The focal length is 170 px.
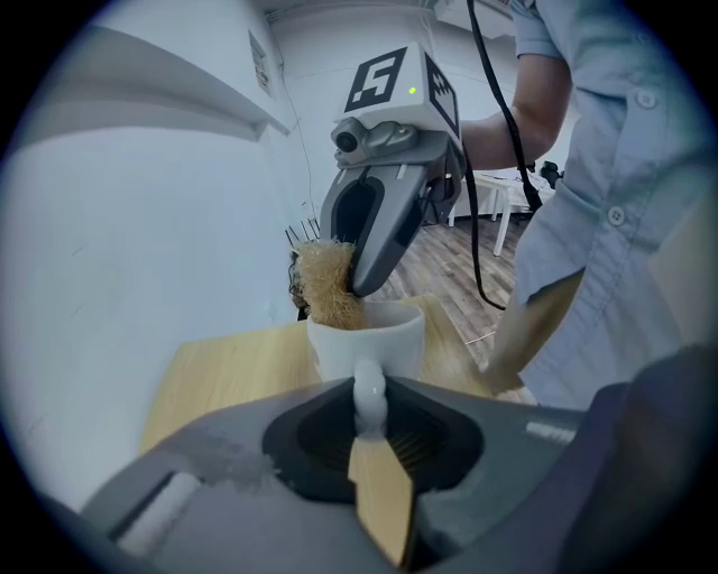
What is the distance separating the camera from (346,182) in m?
0.134

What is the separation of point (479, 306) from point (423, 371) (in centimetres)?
119.2

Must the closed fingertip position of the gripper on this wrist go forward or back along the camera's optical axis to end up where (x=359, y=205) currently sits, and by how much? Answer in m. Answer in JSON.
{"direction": "forward", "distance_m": 0.032}

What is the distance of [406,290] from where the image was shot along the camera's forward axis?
4.406ft

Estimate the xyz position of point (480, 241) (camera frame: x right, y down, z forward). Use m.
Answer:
(1.419, -0.590, 1.751)

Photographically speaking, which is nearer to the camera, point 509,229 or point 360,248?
point 360,248

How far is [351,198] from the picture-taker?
137 mm

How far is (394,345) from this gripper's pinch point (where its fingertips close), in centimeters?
2.1

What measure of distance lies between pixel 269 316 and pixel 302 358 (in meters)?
0.762

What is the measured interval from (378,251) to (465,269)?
162.7 cm

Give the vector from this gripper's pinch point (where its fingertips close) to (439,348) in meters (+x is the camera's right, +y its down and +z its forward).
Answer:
(0.096, 0.025, 0.101)

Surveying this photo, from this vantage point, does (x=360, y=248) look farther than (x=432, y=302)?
No

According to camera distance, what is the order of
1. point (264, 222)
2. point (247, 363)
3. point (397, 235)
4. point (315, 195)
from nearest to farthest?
point (397, 235), point (247, 363), point (264, 222), point (315, 195)

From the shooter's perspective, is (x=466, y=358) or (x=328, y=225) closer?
(x=328, y=225)

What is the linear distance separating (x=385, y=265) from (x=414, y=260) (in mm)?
1638

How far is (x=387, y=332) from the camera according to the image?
0.374ft

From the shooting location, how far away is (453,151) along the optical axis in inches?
3.75

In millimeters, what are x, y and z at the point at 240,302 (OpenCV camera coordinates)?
(-528, 50, 640)

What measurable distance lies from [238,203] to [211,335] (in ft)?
2.179

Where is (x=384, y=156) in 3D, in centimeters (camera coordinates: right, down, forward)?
(1.6, -10.1, 10.7)

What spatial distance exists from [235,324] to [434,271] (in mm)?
1498

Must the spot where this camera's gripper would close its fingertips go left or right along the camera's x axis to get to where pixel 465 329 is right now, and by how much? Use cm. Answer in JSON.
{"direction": "right", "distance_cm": 65.9}

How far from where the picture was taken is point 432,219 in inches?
6.26

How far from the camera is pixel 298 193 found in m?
1.724

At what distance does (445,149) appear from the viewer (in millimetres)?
84

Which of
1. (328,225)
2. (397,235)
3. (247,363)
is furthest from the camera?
(247,363)

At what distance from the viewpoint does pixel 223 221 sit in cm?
58.1
